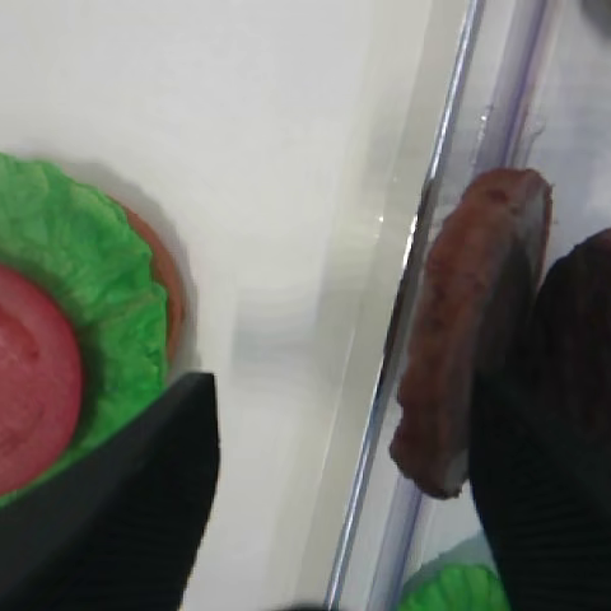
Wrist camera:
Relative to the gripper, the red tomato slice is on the left.
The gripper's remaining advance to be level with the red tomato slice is 6 cm.
